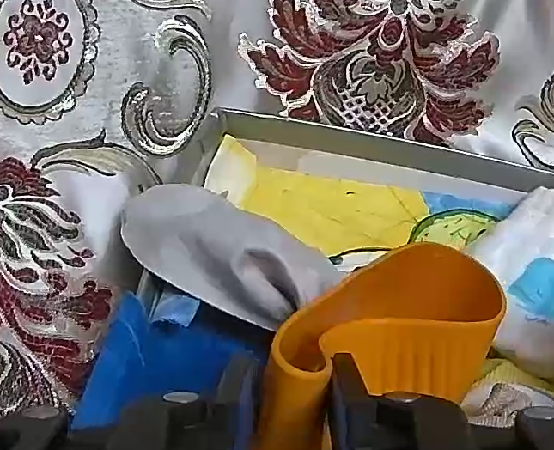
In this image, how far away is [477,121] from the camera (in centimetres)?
40.8

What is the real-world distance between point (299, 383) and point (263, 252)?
0.288 ft

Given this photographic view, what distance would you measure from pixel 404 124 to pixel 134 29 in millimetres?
178

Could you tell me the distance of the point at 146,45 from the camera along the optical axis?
325 millimetres

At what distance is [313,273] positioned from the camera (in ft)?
0.71

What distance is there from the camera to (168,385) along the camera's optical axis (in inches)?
8.15

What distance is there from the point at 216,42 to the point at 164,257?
15.9 centimetres

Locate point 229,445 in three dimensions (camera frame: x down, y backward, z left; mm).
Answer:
(35, -98, 8)

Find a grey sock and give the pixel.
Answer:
(216, 252)

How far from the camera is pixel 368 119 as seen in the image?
1.285ft

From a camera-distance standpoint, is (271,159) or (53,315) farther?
(271,159)

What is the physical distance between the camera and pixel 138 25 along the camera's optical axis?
1.061 ft

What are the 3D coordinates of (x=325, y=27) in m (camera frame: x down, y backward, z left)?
(-0.120, -0.376, -0.029)

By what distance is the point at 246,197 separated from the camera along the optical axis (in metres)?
0.32

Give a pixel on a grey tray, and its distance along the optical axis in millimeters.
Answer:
(370, 147), 340 millimeters

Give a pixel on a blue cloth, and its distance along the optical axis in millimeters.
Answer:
(155, 355), 211 millimeters

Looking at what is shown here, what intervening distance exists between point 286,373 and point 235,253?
89 millimetres

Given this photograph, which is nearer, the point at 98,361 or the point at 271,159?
the point at 98,361

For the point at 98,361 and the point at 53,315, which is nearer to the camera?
the point at 98,361

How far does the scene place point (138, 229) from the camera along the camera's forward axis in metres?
0.24
